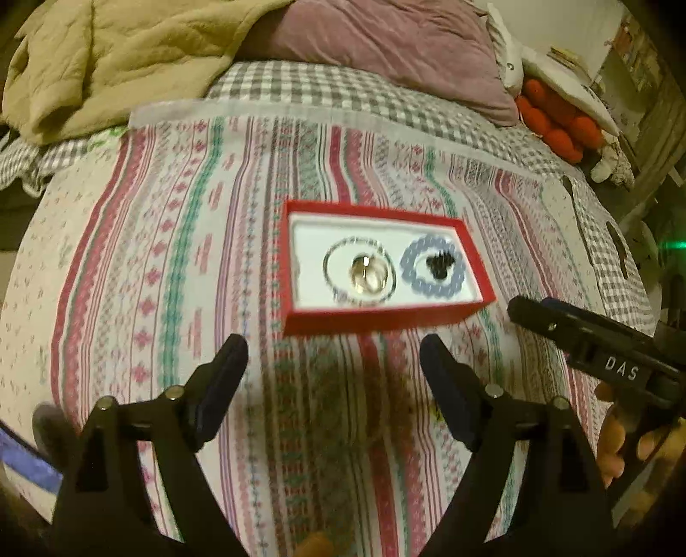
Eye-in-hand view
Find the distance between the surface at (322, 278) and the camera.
19.4 centimeters.

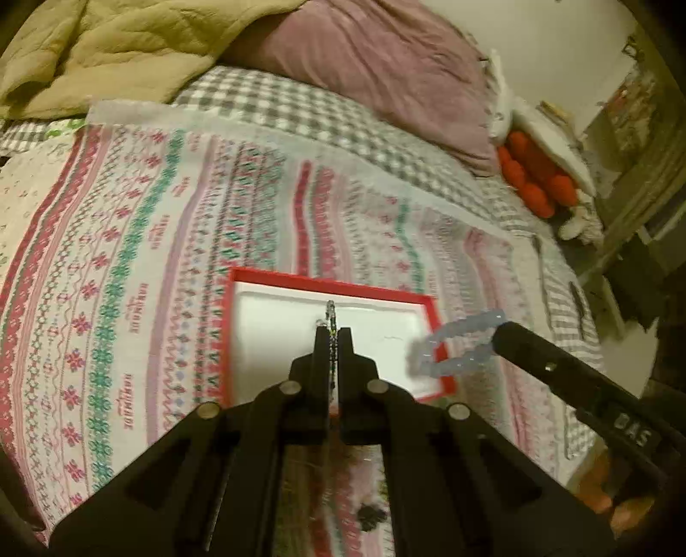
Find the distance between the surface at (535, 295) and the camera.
46.2 centimeters.

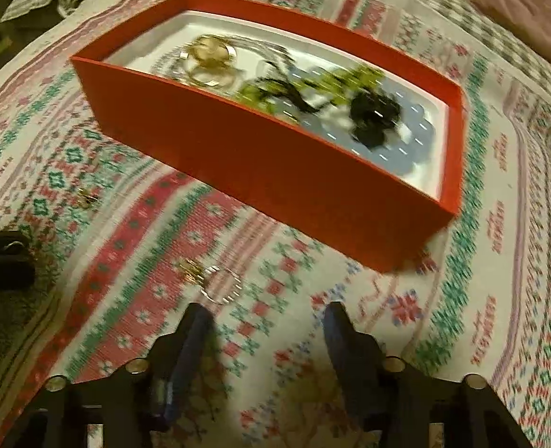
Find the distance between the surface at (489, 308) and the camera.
11.9 centimeters.

